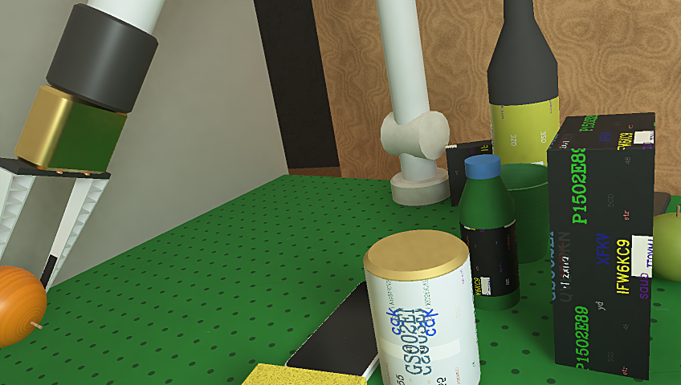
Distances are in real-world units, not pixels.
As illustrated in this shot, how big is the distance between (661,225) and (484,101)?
0.536m

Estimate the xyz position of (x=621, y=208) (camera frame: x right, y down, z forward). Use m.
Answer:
(0.178, 0.010, 0.327)

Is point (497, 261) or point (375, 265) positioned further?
point (497, 261)

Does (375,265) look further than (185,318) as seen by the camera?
No

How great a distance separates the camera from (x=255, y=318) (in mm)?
525

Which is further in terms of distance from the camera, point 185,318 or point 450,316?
point 185,318

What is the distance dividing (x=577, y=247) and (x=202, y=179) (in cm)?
65.5

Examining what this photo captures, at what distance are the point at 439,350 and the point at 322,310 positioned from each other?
191 mm

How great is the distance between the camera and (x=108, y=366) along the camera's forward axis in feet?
1.589

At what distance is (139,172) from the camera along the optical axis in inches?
30.57

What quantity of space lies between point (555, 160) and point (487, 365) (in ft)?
0.556

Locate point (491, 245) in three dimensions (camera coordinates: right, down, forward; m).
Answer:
(0.130, 0.046, 0.447)

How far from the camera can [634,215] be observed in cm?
32.4

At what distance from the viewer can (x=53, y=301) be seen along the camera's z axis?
0.643 meters

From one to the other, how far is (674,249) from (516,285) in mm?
131

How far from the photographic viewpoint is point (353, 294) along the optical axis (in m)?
0.520

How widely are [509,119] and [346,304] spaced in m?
0.275

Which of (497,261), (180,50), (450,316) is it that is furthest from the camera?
(180,50)

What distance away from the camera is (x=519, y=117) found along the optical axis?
57.2 cm

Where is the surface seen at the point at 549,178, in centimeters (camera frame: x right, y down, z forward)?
(13.8, -0.9, 34.2)

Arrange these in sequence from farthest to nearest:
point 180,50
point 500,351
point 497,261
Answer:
point 180,50, point 497,261, point 500,351

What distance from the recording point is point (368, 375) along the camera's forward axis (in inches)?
15.96

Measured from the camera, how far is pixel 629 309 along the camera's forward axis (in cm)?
34.7
